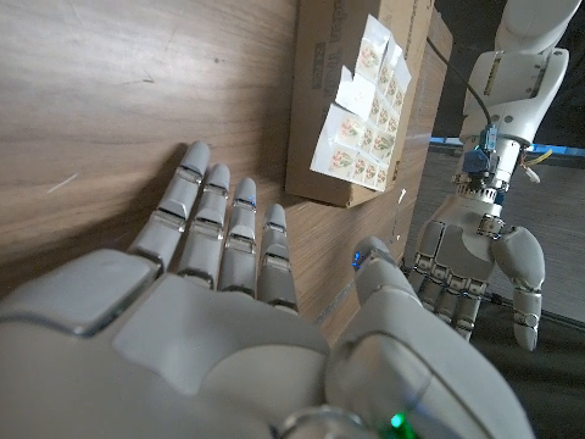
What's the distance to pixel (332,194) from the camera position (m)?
0.245 meters

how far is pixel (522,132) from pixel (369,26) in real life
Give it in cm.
28.7 centimeters

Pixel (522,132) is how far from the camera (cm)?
37.0 centimeters

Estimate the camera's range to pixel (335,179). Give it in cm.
23.8 centimeters

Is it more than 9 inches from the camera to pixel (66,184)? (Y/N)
N

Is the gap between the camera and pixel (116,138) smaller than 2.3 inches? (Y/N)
N

